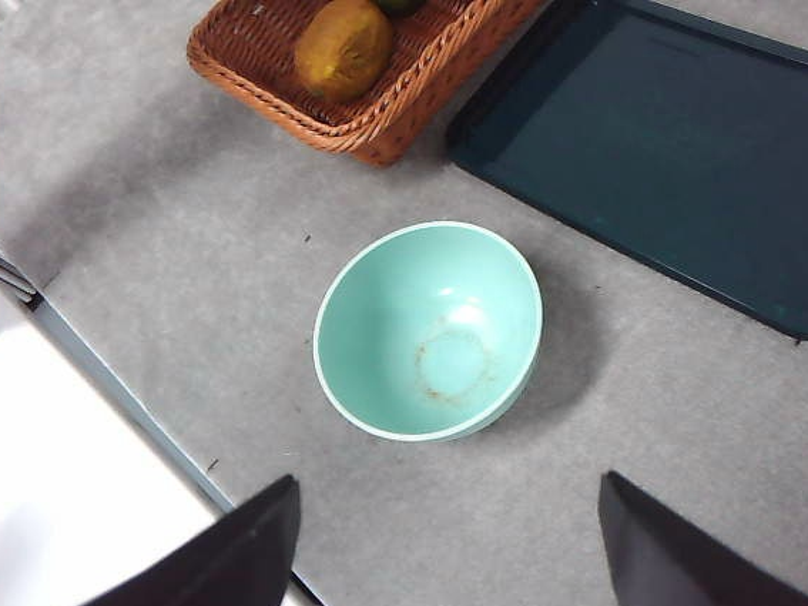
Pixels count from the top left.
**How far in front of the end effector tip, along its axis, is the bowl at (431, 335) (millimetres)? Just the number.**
251

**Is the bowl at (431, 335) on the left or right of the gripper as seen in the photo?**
left

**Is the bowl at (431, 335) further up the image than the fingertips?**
yes

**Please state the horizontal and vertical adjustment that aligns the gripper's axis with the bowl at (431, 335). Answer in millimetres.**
11 to the left; 63 down

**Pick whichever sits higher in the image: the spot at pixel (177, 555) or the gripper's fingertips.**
the gripper's fingertips

